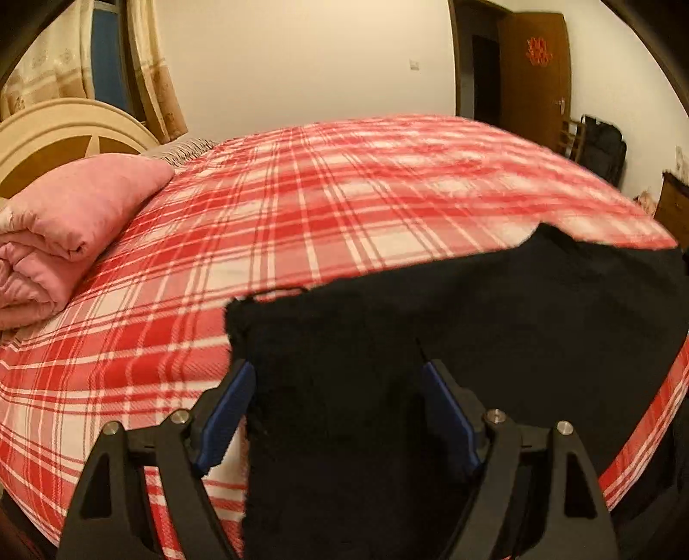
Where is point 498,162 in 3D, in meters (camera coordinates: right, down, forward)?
(0.382, -0.311, 0.478)

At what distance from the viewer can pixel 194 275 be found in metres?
0.246

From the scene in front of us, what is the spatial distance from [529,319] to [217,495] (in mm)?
231

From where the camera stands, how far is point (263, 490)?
91 millimetres

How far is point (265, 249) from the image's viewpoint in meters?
0.266

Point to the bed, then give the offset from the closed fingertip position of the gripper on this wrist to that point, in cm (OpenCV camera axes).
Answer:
(302, 194), offset (-5.2, -18.3, 24.2)

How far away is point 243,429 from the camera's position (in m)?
0.131

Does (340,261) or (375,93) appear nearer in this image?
(340,261)

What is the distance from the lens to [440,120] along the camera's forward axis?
41.55 inches

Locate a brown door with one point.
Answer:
[534,78]

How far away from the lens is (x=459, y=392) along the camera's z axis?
84mm

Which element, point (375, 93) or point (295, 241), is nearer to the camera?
point (295, 241)

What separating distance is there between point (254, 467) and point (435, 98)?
9.069 feet

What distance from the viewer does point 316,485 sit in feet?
0.304

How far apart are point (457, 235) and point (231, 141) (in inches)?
50.97

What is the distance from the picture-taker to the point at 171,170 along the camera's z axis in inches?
24.26

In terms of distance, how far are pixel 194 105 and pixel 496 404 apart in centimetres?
242.3

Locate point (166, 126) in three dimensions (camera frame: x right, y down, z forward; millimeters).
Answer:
(-1069, -1053, 1145)

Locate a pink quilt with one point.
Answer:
(65,233)

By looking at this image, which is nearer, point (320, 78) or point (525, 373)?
point (525, 373)
